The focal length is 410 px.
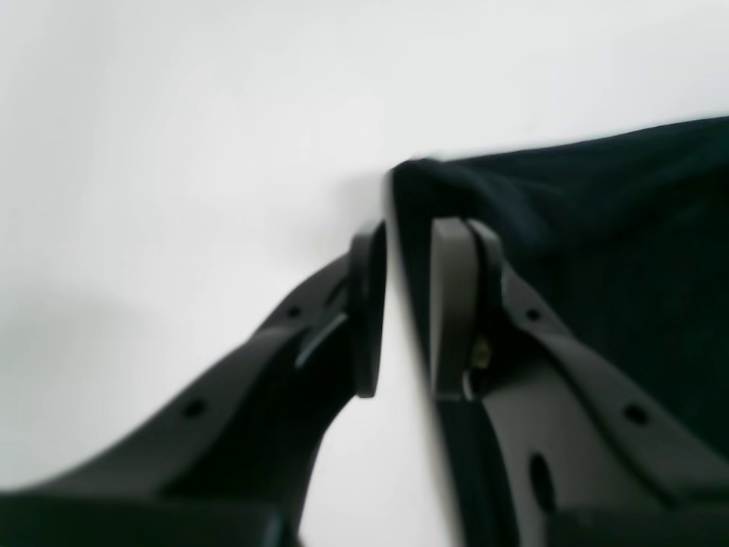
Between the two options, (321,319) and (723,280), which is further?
(723,280)

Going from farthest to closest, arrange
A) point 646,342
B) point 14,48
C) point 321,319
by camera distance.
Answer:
point 14,48 > point 646,342 > point 321,319

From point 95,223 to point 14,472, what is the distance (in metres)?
0.130

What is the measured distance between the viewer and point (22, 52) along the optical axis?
27.7cm

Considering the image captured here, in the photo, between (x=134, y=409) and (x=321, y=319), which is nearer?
(x=321, y=319)

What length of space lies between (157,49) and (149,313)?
0.532 feet

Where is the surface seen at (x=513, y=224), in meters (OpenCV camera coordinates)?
(0.078, -0.025, 0.207)

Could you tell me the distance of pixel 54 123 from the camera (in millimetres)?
263

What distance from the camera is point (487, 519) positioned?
7.30 inches

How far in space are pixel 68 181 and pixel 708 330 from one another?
0.366 meters

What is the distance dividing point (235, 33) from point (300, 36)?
0.040m

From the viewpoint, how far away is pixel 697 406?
0.649 ft

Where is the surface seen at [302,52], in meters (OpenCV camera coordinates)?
(-0.036, -0.134, 0.259)

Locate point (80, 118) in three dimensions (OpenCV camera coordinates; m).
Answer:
(-0.164, -0.091, 0.262)

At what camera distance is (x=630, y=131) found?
0.743 feet

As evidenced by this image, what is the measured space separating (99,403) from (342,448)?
0.410ft

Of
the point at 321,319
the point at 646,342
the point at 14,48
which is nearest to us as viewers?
the point at 321,319

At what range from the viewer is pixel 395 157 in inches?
9.33

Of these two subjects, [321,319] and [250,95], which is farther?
[250,95]

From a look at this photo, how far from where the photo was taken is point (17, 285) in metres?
0.243

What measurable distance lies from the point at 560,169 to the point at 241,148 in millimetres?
184

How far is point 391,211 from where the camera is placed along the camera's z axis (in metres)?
0.229

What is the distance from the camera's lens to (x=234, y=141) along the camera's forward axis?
249 millimetres
